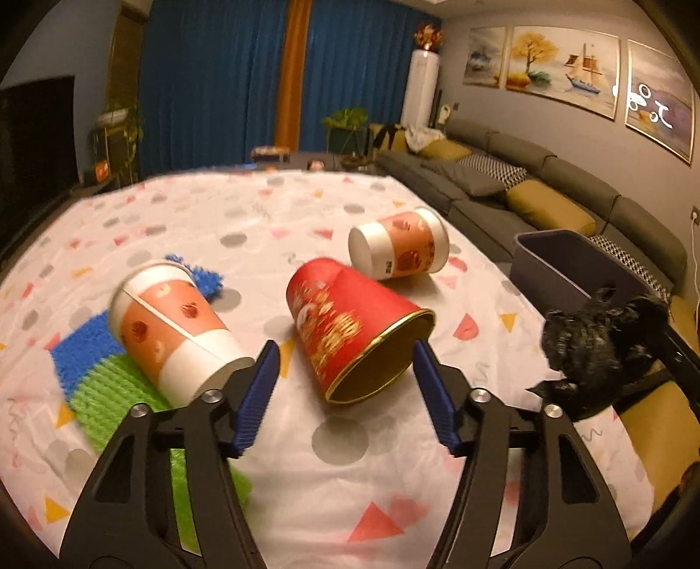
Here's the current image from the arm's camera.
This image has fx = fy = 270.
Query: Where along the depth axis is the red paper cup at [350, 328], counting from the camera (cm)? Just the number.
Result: 13.5
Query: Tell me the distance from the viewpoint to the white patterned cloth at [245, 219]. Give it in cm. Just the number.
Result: 33.5
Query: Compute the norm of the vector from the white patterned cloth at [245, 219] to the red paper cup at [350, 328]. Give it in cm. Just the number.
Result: 26.5
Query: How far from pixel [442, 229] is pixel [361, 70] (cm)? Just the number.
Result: 331.5
